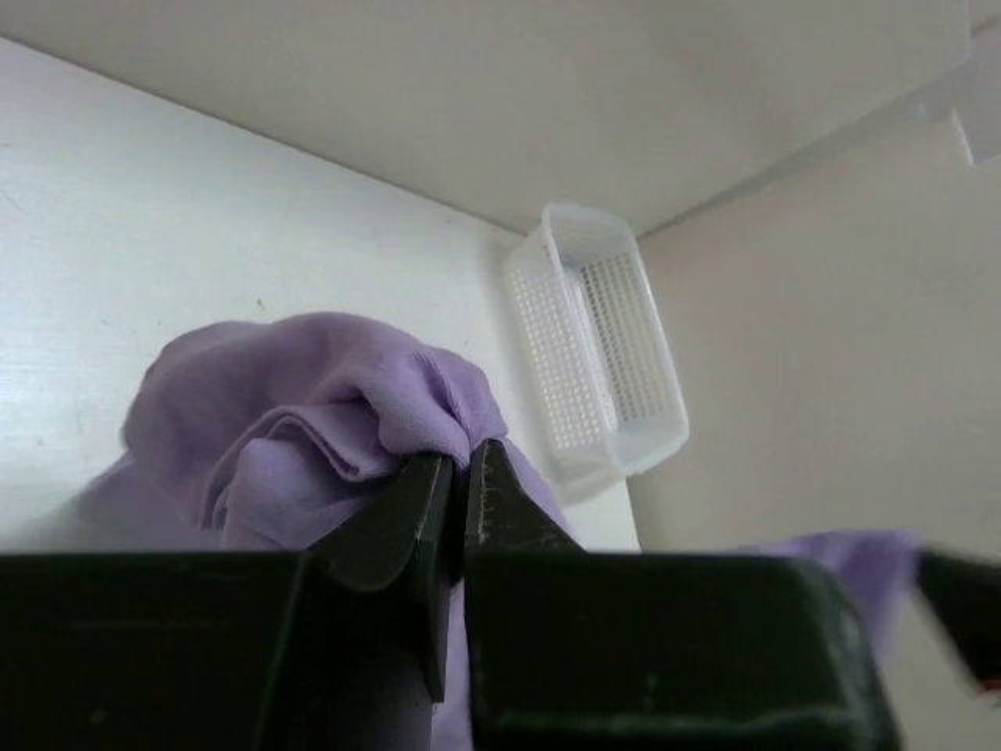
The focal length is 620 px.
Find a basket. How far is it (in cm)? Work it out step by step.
Position in the image: (576, 368)
Edge pixels: (557, 204), (630, 474)
Size in pixels = sqrt((630 - 557)**2 + (474 - 204)**2) = 280 px
Physical size ~ 34.1 cm
Distance from the camera = focal length * physical size / size in pixels = 620 * 34.1 / 280 = 75.5 cm
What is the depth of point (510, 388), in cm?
76.6
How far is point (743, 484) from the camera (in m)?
0.855
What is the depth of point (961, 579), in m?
0.393
